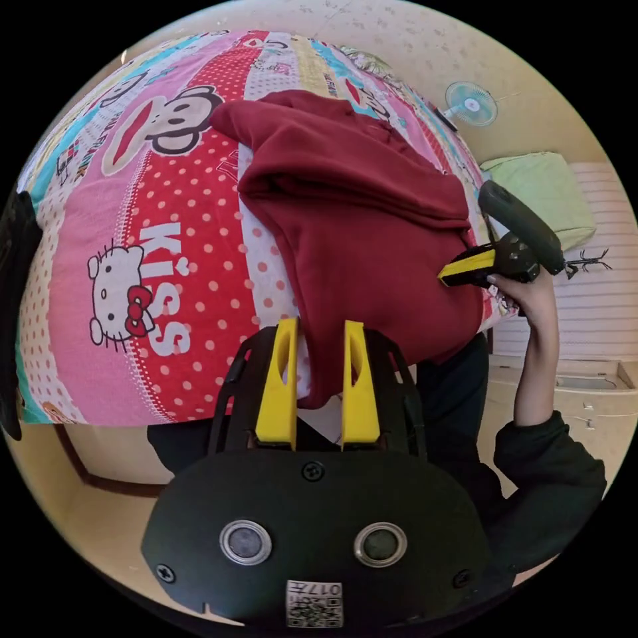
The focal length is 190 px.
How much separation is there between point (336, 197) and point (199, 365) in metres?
0.206

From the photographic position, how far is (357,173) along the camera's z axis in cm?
15.1

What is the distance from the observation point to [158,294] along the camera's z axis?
0.110 metres

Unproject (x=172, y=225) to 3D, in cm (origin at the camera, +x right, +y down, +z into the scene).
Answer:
(-12.3, -8.3, 11.2)

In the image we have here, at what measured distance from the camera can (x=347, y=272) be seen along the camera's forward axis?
7.17 inches

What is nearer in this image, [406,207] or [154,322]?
[154,322]

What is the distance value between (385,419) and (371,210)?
228 millimetres

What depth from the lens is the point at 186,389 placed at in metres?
0.128

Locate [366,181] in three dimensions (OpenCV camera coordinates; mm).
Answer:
(48, -152, 160)

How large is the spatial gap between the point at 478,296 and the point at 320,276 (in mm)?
403

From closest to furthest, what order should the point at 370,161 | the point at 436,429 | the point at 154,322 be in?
1. the point at 154,322
2. the point at 370,161
3. the point at 436,429

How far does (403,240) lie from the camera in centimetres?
22.7

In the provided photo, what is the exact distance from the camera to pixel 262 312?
151 millimetres

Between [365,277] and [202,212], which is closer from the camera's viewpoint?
[202,212]

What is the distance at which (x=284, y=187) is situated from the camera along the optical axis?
133 mm

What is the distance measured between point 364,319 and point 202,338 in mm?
156

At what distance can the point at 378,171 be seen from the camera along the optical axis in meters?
0.186

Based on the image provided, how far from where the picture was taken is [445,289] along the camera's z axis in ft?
0.893

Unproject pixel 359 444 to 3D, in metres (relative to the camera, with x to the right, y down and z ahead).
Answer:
(0.014, 0.044, 0.061)

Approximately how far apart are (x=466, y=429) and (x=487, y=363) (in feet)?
0.721

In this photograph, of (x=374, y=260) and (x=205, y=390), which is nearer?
(x=205, y=390)

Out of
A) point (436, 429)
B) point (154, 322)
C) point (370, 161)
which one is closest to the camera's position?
point (154, 322)

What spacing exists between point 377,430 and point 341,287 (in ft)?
0.457
